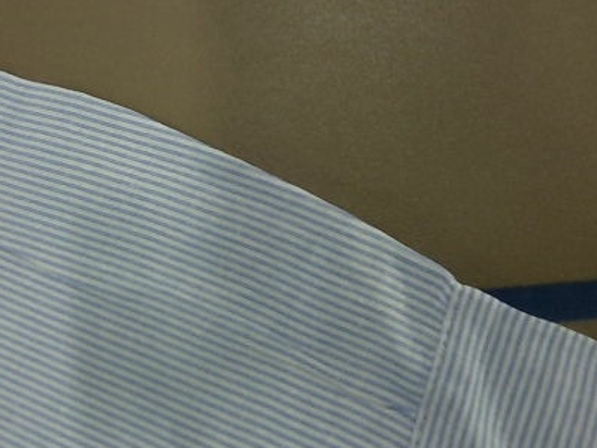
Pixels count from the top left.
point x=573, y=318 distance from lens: 18.1 cm.
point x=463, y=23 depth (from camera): 19.6 cm.
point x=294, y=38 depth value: 20.1 cm.
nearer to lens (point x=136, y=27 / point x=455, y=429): Point x=455, y=429.
